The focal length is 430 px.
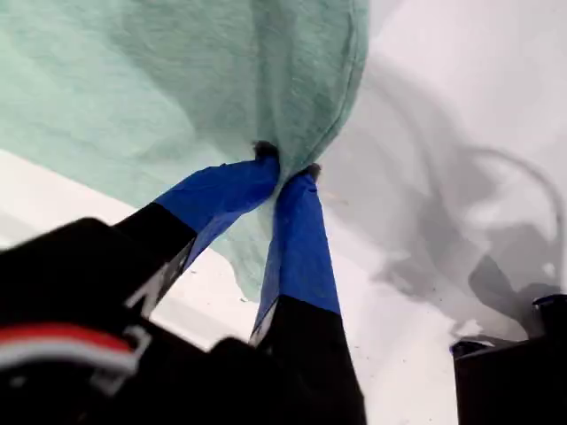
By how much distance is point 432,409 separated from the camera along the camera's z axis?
1.076 ft

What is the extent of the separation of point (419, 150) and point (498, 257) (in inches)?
3.07

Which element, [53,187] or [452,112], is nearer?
[452,112]

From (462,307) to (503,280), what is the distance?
0.106ft

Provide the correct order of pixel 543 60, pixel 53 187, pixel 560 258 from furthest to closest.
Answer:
pixel 53 187, pixel 560 258, pixel 543 60

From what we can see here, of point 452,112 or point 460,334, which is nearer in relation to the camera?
point 452,112

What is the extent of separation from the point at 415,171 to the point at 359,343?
15.0cm

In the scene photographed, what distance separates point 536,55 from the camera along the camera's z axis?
17.0 cm

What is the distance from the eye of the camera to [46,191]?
313 mm

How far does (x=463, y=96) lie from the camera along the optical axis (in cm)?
18.7

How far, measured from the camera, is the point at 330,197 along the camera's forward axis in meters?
0.242

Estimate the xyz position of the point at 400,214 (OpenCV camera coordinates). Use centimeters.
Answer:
(6.5, 0.1, 23.6)

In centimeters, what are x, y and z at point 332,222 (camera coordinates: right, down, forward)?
(3.0, 0.6, 25.3)

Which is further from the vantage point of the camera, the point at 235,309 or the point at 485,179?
the point at 235,309

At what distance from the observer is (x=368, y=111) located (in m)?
0.203

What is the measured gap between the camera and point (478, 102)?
187 mm

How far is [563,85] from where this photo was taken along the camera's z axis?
174 millimetres

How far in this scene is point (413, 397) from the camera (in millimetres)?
328

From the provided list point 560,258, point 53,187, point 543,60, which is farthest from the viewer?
point 53,187

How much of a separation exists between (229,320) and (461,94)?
0.765 ft

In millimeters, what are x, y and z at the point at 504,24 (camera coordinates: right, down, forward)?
(85, -71, 166)

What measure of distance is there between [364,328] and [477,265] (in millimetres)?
93

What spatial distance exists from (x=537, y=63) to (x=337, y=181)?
102 millimetres
